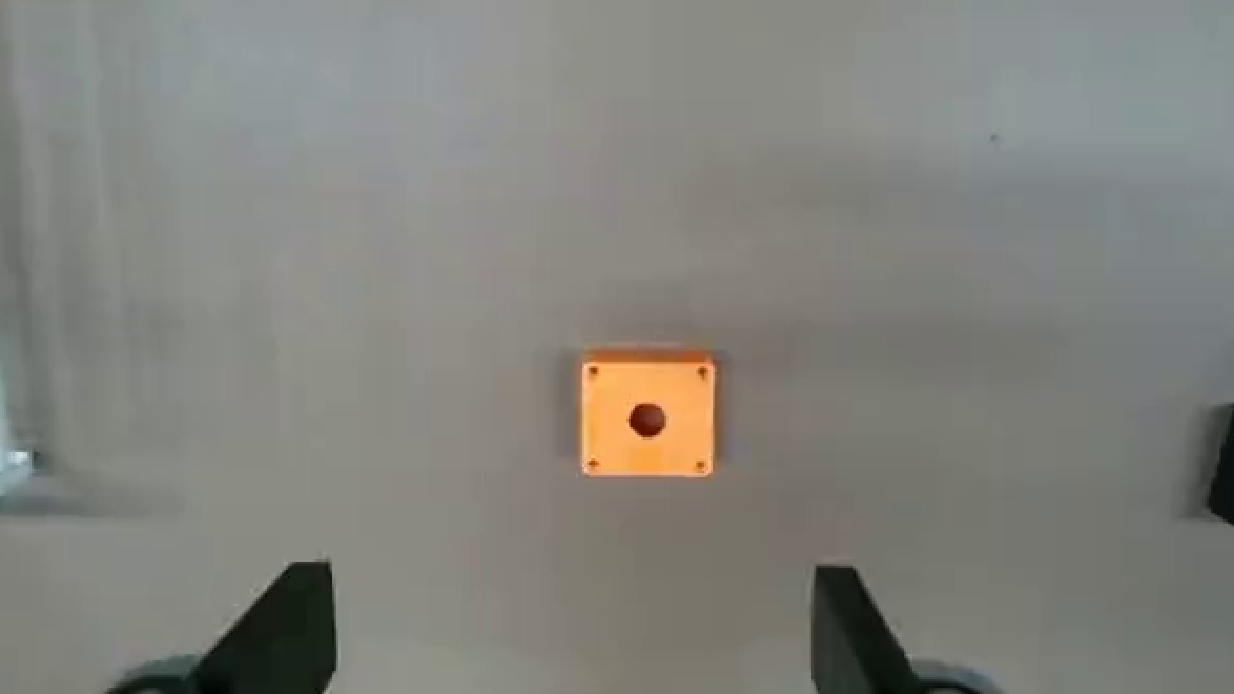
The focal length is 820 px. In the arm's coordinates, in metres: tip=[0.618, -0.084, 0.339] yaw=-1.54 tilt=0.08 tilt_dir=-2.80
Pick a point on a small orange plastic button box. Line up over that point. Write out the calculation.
Small orange plastic button box: pixel (648, 404)
Where the gripper would land: (604, 283)
Gap right in the picture ≈ 0.026 m
Gap up in the picture ≈ -0.068 m
Picture right, in the arm's axes = (cos(yaw), sin(yaw)) = (cos(-1.54), sin(-1.54)) = (0.031, -1.000)
Picture up, in the arm's axes = (-sin(yaw), cos(yaw)) = (1.000, 0.031)
Move = gap right * picture right + gap up * picture up = 0.026 * (0.031, -1.000) + (-0.068) * (1.000, 0.031) = (-0.067, -0.028) m
Goal = tip + move = (0.618, -0.084) + (-0.067, -0.028) = (0.551, -0.112) m
Distance to move = sqrt((-0.067)^2 + (-0.028)^2) = 0.073 m
Lined up before the move (within 0.02 m)? 0.073 >= 0.02, so no
